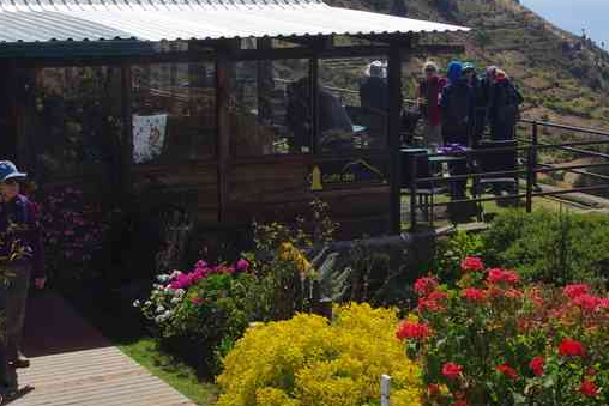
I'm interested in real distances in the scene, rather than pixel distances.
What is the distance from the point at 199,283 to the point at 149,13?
516cm

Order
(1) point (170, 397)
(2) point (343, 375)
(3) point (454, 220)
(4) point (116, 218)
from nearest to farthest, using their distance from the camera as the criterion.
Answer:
(2) point (343, 375) < (1) point (170, 397) < (4) point (116, 218) < (3) point (454, 220)

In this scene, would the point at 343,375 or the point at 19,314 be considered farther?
the point at 19,314

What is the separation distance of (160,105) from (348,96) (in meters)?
2.60

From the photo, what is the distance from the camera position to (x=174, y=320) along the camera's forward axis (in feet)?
33.2

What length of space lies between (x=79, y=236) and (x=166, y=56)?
2174 mm

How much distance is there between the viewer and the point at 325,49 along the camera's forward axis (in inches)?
519

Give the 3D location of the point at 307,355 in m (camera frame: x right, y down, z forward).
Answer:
(0.02, 1.00, 7.64)

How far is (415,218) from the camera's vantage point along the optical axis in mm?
13571

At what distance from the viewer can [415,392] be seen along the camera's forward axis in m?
7.01

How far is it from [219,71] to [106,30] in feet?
4.40

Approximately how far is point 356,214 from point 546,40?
5254 centimetres

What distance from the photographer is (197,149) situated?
516 inches

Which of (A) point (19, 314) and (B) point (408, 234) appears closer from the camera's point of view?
(A) point (19, 314)

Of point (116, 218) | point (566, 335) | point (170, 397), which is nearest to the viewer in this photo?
point (566, 335)

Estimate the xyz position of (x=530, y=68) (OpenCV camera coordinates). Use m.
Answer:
(11.23, -6.68, 56.52)

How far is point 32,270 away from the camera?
9.14 metres

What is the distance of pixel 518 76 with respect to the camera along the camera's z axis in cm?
5411

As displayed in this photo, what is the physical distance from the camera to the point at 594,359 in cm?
582

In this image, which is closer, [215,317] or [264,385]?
[264,385]

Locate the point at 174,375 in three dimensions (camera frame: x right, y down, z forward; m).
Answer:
(-1.06, 1.42, 9.62)

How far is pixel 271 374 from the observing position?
756 centimetres

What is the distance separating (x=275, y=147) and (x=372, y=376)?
6330 millimetres
